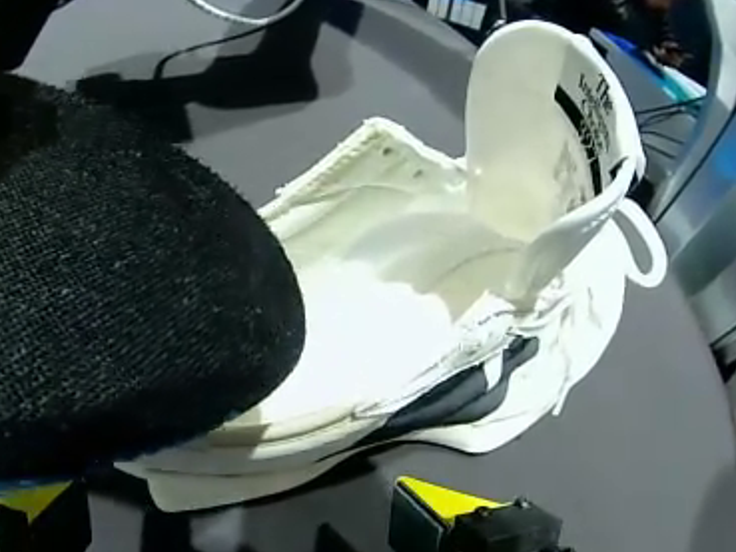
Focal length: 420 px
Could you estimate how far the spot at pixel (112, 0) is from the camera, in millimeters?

474 mm

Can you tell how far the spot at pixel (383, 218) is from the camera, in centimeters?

15.3 cm

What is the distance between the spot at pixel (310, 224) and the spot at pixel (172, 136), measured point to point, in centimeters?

21.1 cm

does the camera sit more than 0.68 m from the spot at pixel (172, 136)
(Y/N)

N

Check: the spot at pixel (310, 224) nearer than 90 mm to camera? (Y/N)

N

